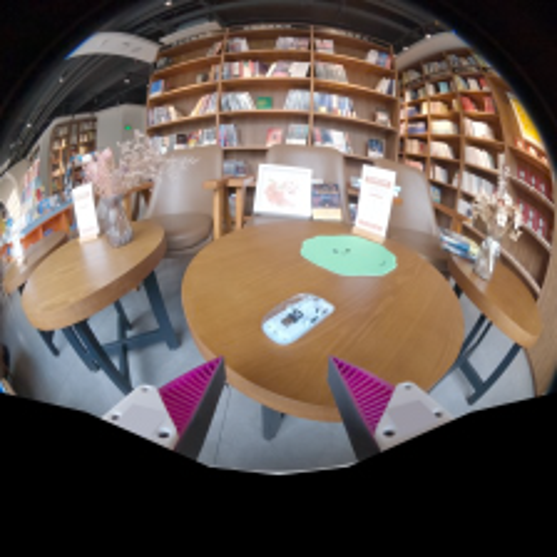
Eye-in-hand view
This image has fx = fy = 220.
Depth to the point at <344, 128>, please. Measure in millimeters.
1802 mm

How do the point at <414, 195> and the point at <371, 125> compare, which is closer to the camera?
the point at <414, 195>

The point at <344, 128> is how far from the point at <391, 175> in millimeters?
1869 mm

